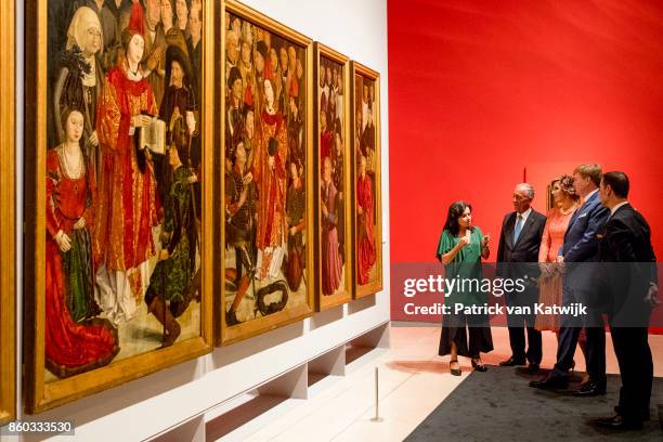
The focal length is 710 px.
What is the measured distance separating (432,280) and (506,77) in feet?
10.7

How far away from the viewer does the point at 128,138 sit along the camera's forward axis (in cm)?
389

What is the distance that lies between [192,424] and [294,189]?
2.17 meters

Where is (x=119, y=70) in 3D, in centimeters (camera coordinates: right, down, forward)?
(-114, -81, 381)

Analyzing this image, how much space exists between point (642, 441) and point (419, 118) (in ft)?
21.4

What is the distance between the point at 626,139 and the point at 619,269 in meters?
5.07

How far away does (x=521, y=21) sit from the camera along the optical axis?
10289mm

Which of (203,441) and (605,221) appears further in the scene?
(605,221)

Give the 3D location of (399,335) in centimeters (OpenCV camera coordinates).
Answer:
(96, 161, 998)

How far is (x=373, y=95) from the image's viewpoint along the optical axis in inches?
321

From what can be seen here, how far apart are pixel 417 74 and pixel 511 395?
576 centimetres

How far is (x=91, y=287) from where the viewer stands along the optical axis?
3.61 meters

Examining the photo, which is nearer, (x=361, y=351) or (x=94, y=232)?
(x=94, y=232)

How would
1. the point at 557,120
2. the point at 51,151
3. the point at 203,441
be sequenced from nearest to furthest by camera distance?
1. the point at 51,151
2. the point at 203,441
3. the point at 557,120

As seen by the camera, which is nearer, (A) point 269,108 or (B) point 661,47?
(A) point 269,108

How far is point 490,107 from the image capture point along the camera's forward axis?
1046 centimetres

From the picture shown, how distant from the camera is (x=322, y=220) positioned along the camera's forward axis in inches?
262

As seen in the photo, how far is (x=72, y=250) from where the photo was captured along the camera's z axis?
3467 mm

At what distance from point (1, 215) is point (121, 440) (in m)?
1.50

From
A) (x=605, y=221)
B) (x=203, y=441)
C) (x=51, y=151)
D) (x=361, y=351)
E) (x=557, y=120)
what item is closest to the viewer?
(x=51, y=151)

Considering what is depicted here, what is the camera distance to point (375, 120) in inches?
323

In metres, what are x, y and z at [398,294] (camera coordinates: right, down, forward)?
(1.05, 1.15, 11.13)

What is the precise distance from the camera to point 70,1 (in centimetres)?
346
